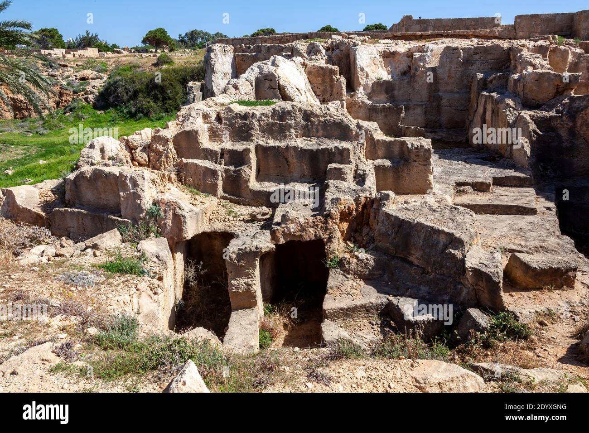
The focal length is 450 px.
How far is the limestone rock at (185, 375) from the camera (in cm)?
393.0
